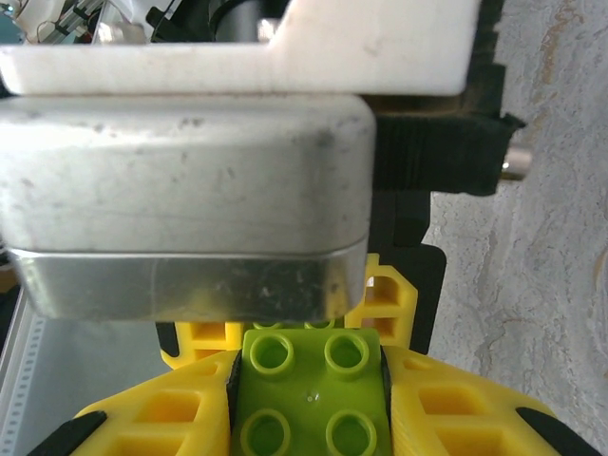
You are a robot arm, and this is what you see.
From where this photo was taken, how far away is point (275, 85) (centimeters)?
~3.6 centimeters
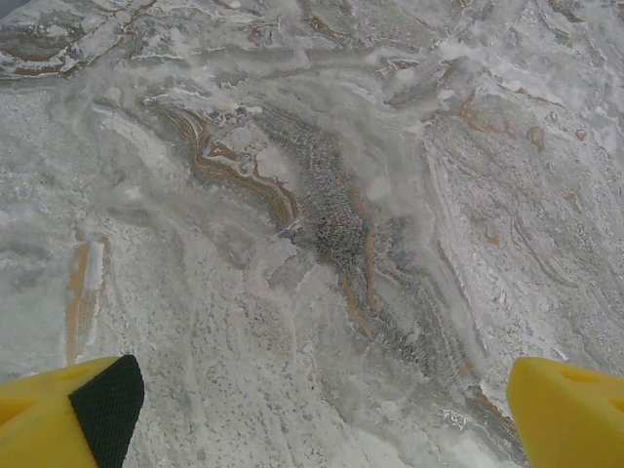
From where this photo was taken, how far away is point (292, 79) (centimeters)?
~19.8 centimeters
